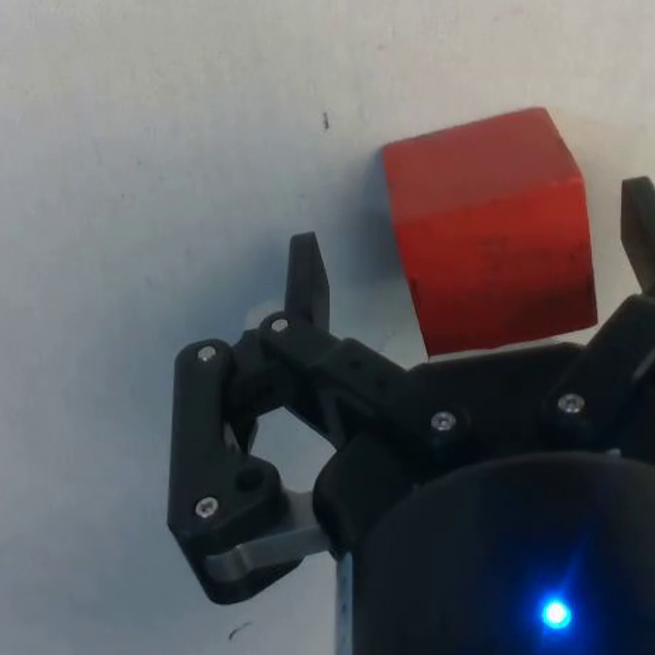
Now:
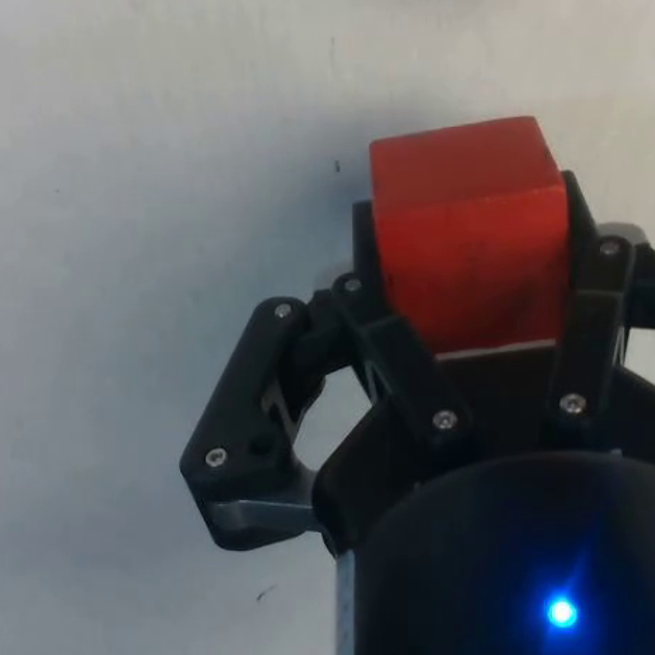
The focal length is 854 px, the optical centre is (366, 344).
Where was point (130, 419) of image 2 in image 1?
[73, 434]
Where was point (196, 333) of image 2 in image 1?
[152, 331]
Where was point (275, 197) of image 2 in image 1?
[248, 162]
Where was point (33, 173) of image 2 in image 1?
out of view
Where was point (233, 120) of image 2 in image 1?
[193, 60]
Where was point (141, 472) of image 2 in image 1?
[89, 496]
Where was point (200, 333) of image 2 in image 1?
[157, 331]
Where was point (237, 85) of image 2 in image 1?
[197, 13]
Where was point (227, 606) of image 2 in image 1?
[196, 644]
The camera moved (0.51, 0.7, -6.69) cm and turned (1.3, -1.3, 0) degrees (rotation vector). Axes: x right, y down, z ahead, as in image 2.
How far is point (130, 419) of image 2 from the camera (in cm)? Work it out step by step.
In image 1: (73, 434)
Lens distortion: small
With the camera's turn undone = (73, 434) rotated by (-1.3, 1.3, 0) degrees = (94, 453)
Shift in x = 94 - 130 = -36 px
Pixels from centre = 94 - 366 = -272 px
Depth = (focal length * move right - pixels from centre * move ahead) / shift = (854 * 0.51 - (-272) * (-6.69)) / (-36) = (435.54 - 1819.68) / (-36) = -1384.14 / (-36) = 38.4 cm
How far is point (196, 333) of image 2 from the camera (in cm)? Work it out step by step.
In image 1: (152, 331)
Lens distortion: small
With the camera's turn undone = (152, 331) rotated by (-1.3, 1.3, 0) degrees = (172, 350)
Shift in x = 172 - 196 = -24 px
Pixels from centre = 172 - 366 = -194 px
Depth = (focal length * move right - pixels from centre * move ahead) / shift = (854 * 0.51 - (-194) * (-6.69)) / (-24) = (435.54 - 1297.86) / (-24) = -862.32 / (-24) = 35.9 cm
